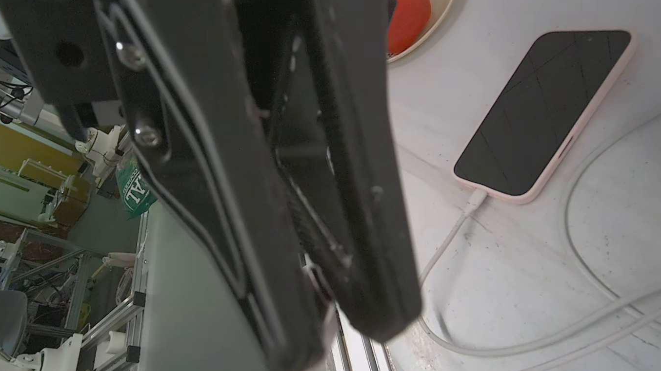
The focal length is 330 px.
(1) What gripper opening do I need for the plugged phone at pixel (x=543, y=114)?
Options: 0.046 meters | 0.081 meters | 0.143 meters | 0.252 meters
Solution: 0.081 meters
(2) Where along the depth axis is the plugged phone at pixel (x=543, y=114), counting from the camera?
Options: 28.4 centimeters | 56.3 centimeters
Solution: 28.4 centimeters
